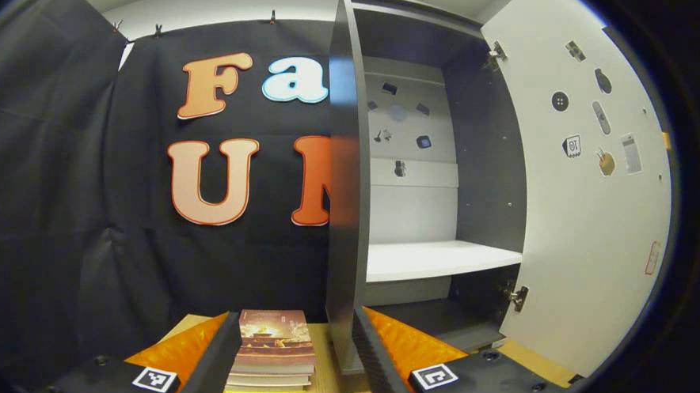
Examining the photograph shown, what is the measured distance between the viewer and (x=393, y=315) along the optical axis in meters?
0.560

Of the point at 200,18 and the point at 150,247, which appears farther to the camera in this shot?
the point at 200,18

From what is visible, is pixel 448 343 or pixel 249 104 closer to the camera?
pixel 448 343

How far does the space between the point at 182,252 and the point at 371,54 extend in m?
0.951

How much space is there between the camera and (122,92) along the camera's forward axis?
594 mm

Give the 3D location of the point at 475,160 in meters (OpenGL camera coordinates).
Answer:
(0.340, 0.104, -0.611)

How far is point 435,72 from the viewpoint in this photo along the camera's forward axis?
0.724 metres

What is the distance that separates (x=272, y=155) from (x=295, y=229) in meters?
0.264

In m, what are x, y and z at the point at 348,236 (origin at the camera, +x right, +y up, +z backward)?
(-0.001, -0.074, -0.415)

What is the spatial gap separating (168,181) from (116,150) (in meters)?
0.264

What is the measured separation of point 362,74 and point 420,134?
36.8 centimetres

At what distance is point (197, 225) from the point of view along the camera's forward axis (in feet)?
2.240

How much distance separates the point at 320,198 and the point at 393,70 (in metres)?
0.507

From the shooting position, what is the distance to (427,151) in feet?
2.231

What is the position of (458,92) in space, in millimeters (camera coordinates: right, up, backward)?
(344, 345, -657)

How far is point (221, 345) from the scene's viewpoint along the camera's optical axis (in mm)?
92

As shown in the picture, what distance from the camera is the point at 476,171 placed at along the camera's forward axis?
1.998 ft

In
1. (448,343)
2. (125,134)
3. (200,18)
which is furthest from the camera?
(200,18)

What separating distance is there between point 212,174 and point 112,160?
0.411 metres

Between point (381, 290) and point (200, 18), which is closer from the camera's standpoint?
point (381, 290)

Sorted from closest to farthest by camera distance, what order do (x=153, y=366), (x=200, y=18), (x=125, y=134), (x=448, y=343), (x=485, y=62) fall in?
(x=153, y=366) < (x=448, y=343) < (x=485, y=62) < (x=125, y=134) < (x=200, y=18)

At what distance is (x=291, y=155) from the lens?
735 mm

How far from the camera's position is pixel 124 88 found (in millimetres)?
597
